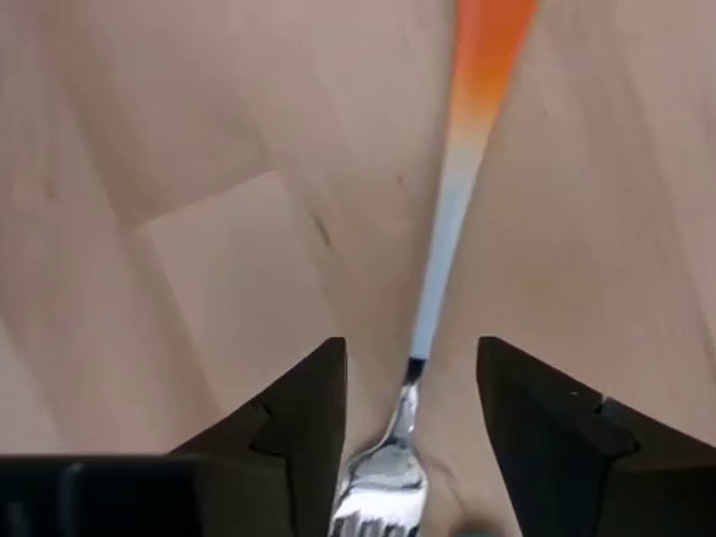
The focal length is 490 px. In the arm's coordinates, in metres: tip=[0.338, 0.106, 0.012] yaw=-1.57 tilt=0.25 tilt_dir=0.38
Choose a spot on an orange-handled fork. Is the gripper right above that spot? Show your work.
Orange-handled fork: at (455, 209)
Going straight down, the gripper lands at: (421, 330)
Offset right in the image ≈ 0.008 m
Offset up in the image ≈ 0.032 m
Image right, in the arm's axes = (cos(yaw), sin(yaw)) = (cos(-1.57), sin(-1.57)) = (0.001, -1.000)
Image up, in the arm's axes = (-sin(yaw), cos(yaw)) = (1.000, 0.001)
Move = offset right · image right + offset up · image up = 0.008 · (0.001, -1.000) + 0.032 · (1.000, 0.001) = (0.032, -0.008) m
New position = tip + move = (0.338, 0.106) + (0.032, -0.008) = (0.370, 0.098) m
Length of the move = √(0.032² + (-0.008)²) = 0.033 m
Lined up (within 0.02 m)? 0.033 ≥ 0.02, so no
